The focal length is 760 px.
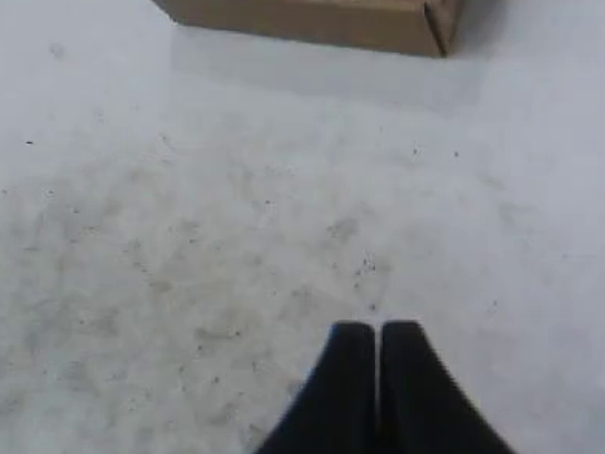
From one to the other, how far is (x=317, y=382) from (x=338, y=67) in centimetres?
27.8

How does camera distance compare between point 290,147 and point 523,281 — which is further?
point 290,147

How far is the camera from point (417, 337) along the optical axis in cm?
10.8

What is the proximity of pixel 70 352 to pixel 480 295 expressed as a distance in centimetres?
18.0

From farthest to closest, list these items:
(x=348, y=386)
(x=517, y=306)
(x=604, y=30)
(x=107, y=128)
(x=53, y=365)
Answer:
(x=107, y=128) > (x=53, y=365) > (x=604, y=30) > (x=517, y=306) > (x=348, y=386)

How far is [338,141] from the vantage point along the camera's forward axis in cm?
34.2

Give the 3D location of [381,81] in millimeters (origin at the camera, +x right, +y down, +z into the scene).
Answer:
(37, -68, 347)

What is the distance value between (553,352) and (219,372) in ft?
0.438

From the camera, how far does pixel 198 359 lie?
0.327 meters

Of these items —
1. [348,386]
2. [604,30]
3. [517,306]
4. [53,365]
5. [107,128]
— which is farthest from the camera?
[107,128]

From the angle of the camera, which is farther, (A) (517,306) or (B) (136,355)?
(B) (136,355)

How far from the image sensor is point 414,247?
0.312 metres

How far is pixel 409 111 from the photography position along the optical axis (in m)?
0.336

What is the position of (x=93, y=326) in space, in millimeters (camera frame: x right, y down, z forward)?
(-91, 43, 350)

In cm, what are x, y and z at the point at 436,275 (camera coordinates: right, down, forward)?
(5.4, 2.0, 30.4)

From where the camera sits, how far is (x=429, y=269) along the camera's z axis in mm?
306

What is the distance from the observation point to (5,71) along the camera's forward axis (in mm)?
429

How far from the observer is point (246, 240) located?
340mm

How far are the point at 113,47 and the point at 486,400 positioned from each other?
0.871ft

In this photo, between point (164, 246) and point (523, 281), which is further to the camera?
point (164, 246)

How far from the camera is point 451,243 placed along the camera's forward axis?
0.307 m

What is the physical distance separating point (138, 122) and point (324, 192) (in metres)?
0.110

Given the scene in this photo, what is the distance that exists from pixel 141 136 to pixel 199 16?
67 mm
